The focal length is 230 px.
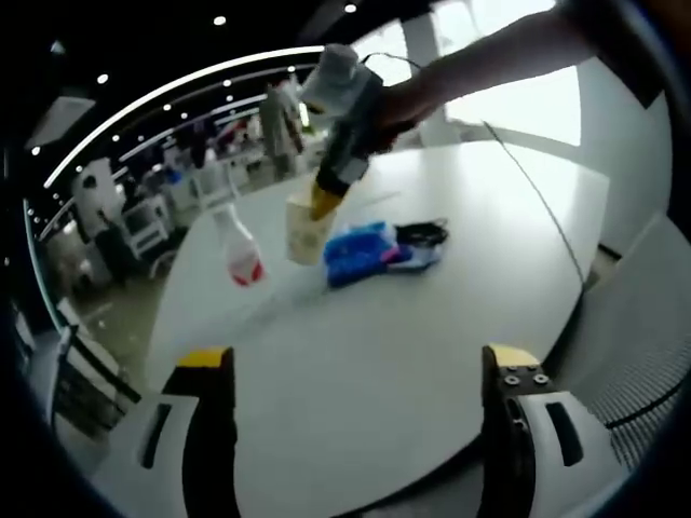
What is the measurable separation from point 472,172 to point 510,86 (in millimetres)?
1856

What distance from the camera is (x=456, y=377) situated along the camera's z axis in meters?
0.21

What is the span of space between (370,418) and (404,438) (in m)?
0.04

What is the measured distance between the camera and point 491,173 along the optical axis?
2.579 feet

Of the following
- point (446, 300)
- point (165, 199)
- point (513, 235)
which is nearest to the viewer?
point (446, 300)

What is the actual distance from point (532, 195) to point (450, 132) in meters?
1.30

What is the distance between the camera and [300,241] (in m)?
0.30

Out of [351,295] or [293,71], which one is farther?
[293,71]

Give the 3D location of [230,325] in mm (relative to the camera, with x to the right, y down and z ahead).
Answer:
(-202, 115, 321)

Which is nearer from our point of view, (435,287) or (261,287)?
(435,287)

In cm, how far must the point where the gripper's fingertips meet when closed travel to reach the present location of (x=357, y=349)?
15.7

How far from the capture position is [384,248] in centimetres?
39.0

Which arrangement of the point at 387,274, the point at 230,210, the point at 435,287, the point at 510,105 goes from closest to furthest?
the point at 230,210, the point at 435,287, the point at 387,274, the point at 510,105

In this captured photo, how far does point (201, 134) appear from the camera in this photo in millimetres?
2186

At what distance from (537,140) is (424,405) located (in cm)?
251.0

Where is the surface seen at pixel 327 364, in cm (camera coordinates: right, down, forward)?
(-3.3, 13.3, 25.3)

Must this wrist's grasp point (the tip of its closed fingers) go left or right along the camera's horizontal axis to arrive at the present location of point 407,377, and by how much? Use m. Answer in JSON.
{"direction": "right", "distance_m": 0.061}

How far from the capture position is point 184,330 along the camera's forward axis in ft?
1.03

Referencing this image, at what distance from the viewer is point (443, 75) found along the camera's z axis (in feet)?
0.59

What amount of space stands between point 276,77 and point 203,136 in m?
3.22

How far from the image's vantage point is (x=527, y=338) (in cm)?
22.0

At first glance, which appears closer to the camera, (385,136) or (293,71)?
(385,136)

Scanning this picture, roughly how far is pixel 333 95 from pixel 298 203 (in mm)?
139

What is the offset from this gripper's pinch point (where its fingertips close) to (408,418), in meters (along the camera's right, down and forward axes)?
(0.056, 0.113, 0.058)

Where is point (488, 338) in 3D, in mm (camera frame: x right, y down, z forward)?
(168, 106, 240)

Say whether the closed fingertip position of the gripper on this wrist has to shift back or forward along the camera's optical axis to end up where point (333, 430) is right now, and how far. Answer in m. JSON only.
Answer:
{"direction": "forward", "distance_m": 0.057}

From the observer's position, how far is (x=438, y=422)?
171 millimetres
